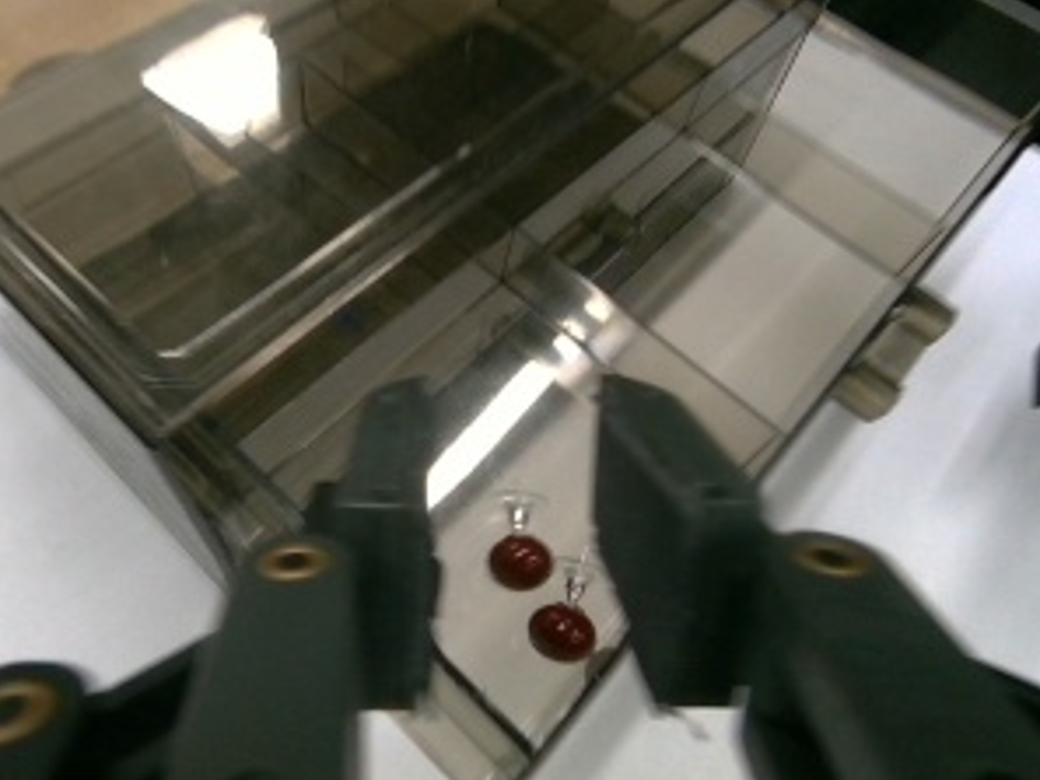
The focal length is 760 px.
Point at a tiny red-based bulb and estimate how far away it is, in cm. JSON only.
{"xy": [562, 627], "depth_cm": 12.3}
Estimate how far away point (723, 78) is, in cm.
20.6
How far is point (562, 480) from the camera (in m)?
0.223
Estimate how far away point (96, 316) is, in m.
0.117
